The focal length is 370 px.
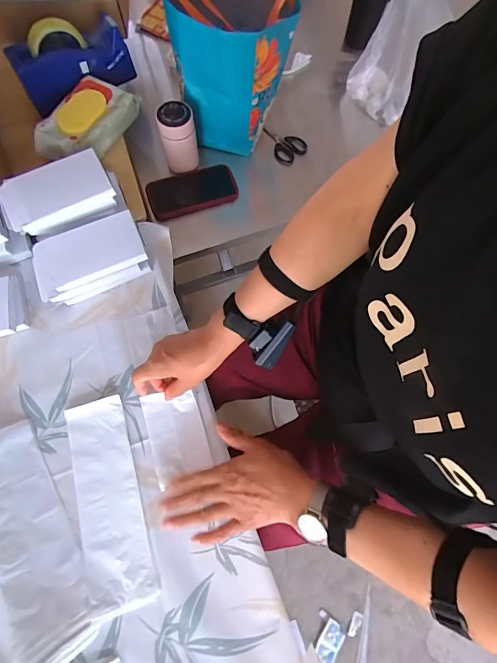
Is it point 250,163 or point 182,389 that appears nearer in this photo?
point 182,389

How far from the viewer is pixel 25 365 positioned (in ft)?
1.856

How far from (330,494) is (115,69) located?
2.715 feet

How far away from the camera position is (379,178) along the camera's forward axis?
0.315 meters

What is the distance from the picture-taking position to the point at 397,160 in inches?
11.09

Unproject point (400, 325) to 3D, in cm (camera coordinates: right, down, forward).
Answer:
(12.1, -0.7, 28.9)

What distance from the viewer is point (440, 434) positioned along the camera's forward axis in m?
0.258

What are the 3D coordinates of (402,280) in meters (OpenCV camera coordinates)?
(0.115, -0.040, 0.269)

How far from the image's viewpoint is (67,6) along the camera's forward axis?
68.4 centimetres

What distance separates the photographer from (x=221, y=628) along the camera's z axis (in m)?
0.488

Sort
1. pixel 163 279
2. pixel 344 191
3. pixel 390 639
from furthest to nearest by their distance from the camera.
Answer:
pixel 390 639 → pixel 163 279 → pixel 344 191

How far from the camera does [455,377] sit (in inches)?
9.43

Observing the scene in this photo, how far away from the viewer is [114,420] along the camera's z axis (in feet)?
1.782

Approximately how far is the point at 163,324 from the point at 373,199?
378 mm

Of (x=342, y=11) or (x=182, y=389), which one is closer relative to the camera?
(x=182, y=389)

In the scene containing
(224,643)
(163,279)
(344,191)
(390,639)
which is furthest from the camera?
(390,639)

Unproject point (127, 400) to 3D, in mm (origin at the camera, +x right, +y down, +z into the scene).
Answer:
(-177, 97, 552)

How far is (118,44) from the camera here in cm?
65.5

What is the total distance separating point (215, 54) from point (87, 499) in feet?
2.236

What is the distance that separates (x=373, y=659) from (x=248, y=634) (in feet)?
2.292

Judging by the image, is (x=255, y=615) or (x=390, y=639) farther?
(x=390, y=639)

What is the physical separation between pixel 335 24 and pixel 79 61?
84.8cm

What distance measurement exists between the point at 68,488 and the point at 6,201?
432mm
